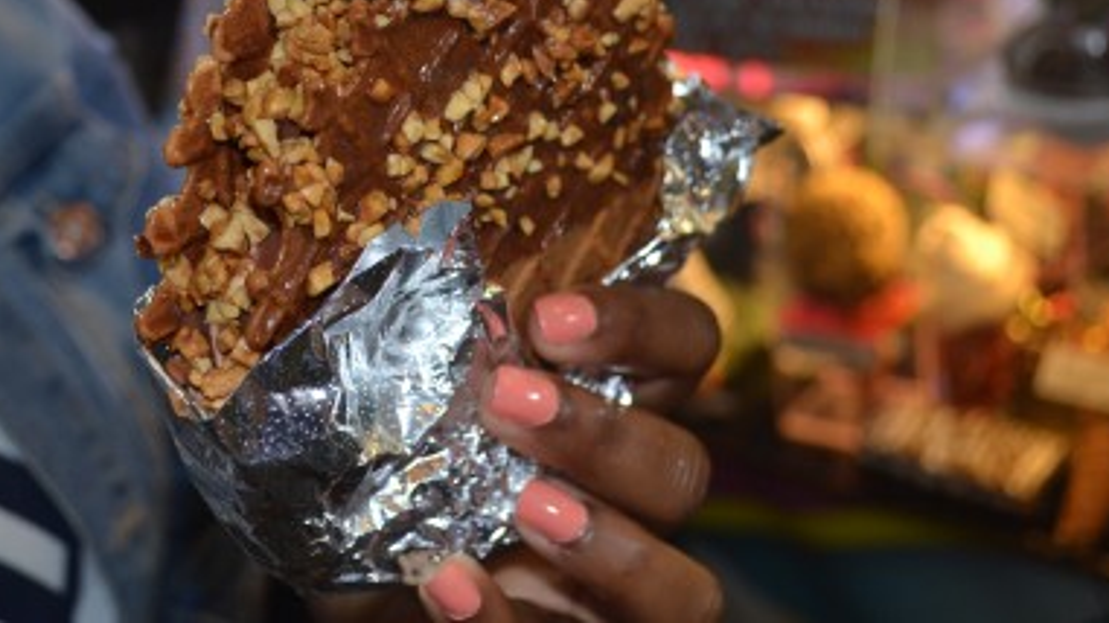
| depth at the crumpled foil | 37 centimeters. |
